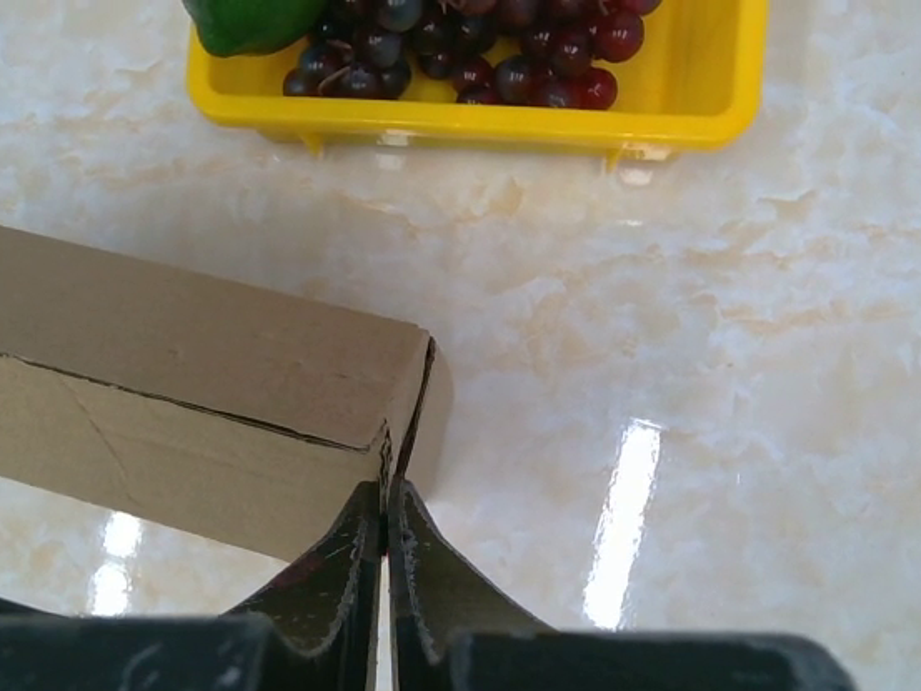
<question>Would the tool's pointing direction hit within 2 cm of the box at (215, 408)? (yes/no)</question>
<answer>no</answer>
